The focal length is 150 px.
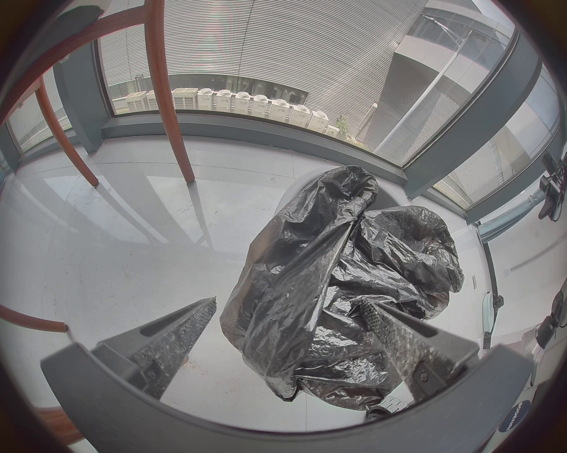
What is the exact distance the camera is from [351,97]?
1.255ft

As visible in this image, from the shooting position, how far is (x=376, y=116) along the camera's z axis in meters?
0.431

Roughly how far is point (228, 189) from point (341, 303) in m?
0.366

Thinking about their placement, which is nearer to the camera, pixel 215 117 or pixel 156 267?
pixel 156 267

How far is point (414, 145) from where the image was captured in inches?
20.47

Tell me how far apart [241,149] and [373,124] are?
0.503m

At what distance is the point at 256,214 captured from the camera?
0.371m

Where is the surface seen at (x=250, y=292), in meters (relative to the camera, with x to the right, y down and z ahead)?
(-0.020, 0.042, 0.092)

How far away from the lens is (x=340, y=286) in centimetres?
9.9

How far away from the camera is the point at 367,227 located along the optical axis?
0.120 m

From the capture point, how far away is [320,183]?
10.9 centimetres

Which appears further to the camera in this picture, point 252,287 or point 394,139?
point 394,139

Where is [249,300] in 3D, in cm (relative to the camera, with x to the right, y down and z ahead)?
(-2.2, 4.8, 9.2)

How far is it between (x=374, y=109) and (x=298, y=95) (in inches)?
10.97

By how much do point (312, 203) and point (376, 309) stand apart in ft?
0.264

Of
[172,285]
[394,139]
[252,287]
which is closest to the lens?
[252,287]

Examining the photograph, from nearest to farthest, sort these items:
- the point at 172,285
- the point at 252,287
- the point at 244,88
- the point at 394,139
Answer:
the point at 252,287
the point at 172,285
the point at 244,88
the point at 394,139

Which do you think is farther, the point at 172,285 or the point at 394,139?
the point at 394,139

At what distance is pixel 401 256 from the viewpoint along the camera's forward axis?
0.106 metres

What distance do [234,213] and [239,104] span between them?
0.375 m

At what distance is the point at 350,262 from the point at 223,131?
1.690ft

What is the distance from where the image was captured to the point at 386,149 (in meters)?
0.567

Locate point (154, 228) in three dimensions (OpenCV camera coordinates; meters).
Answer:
(-0.288, 0.004, 0.281)
